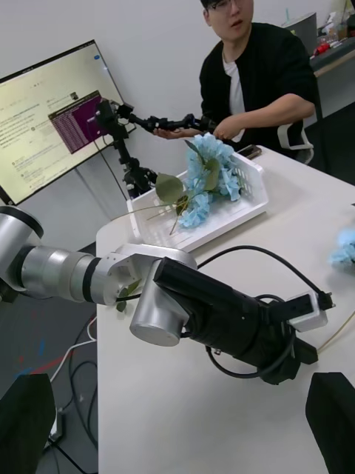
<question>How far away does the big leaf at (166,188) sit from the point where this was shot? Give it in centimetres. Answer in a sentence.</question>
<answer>The z-distance from the camera to the big leaf at (166,188) is 93 centimetres.</answer>
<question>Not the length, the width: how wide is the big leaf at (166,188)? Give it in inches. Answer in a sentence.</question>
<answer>The width of the big leaf at (166,188) is 4 inches.</answer>
